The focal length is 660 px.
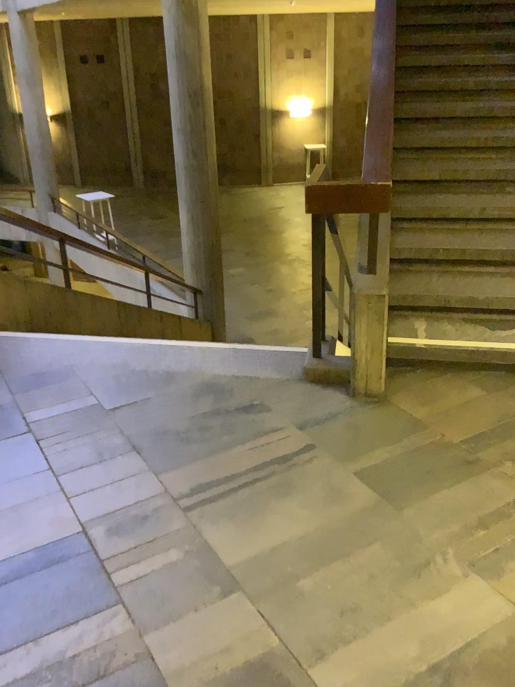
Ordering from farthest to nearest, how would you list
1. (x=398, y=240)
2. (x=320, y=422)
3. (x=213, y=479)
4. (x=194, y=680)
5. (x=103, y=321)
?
(x=103, y=321)
(x=398, y=240)
(x=320, y=422)
(x=213, y=479)
(x=194, y=680)

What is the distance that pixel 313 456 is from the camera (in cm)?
248

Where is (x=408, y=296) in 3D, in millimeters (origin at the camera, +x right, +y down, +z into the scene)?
(767, -239, 3365)

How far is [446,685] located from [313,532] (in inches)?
23.9

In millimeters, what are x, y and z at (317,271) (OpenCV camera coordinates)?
(264, -319, 2929)

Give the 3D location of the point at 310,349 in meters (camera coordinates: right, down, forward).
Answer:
(0.25, 0.03, 3.10)

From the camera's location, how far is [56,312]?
4.17m

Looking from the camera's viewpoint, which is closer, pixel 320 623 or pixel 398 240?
pixel 320 623

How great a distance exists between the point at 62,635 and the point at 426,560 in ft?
3.40

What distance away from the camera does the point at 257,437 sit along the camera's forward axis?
2.61 m

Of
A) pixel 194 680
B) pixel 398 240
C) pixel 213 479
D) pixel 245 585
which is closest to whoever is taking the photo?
pixel 194 680

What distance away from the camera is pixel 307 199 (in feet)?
8.64

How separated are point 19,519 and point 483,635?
1449 mm

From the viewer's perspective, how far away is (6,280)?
4.05 m

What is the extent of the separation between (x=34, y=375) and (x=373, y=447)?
1.62 meters

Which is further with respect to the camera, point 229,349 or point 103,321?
point 103,321

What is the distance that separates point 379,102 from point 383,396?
1332 millimetres

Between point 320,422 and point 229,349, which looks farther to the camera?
point 229,349

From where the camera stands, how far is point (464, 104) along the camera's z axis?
4443 millimetres

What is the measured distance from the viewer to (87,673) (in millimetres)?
1674

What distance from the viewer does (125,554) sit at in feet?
6.70

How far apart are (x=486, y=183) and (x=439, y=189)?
0.30 m

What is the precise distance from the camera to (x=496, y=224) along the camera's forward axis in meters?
3.68
